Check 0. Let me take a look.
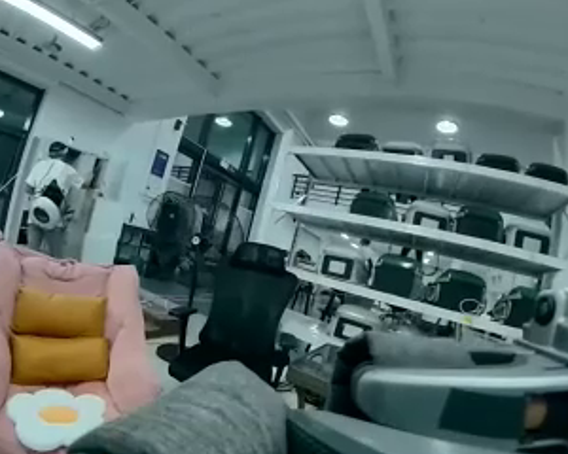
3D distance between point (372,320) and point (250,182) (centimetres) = 629
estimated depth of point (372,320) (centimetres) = 173
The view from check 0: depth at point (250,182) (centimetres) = 759
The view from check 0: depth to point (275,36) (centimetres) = 236
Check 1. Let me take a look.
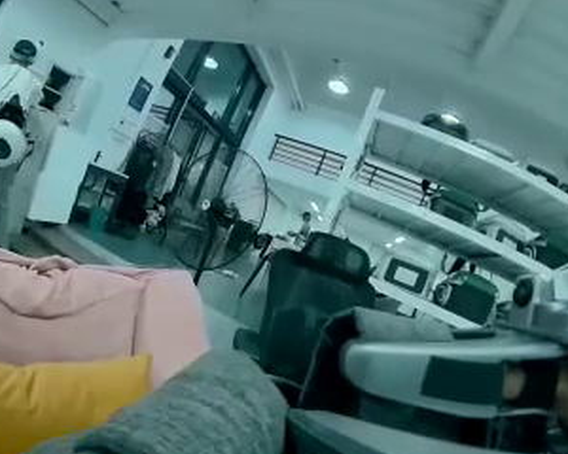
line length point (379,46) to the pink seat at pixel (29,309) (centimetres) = 257
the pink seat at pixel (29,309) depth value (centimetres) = 36
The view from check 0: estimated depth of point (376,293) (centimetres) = 170
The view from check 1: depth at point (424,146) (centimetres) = 160
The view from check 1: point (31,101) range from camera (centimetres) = 171
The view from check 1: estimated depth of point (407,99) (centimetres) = 544
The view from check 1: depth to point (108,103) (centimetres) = 333
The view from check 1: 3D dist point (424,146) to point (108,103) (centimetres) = 376
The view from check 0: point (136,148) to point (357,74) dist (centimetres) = 367
